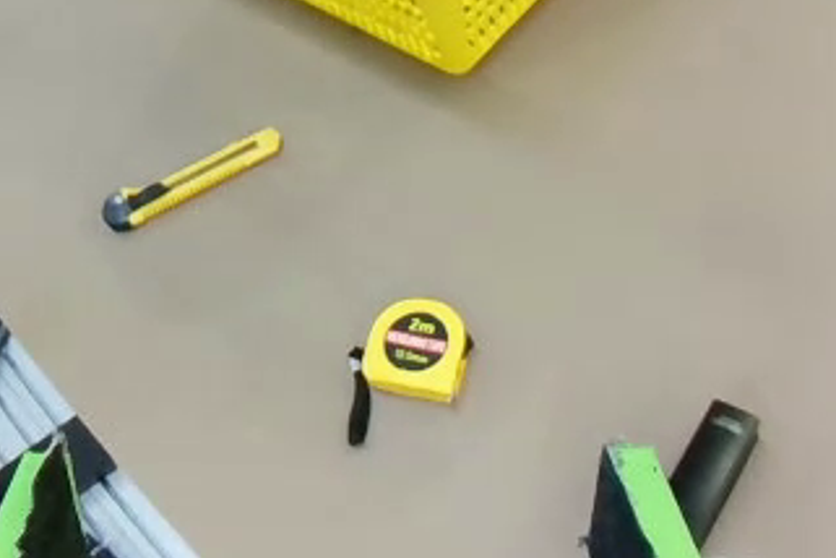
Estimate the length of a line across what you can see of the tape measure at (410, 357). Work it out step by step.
Real size ≈ 7.4 cm
Opposite edges: (354, 385), (465, 332)
Apparent size = √((465 - 354)² + (385 - 332)²) = 123 px
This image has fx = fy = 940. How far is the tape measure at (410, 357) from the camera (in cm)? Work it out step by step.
Distance = focal length × real size / apparent size = 940 × 7.4 / 123 = 56.6 cm
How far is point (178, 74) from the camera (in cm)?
77.7
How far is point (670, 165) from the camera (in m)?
0.589
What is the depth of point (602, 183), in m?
0.596
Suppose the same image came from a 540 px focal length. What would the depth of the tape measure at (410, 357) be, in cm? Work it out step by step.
Distance = focal length × real size / apparent size = 540 × 7.4 / 123 = 32.5 cm
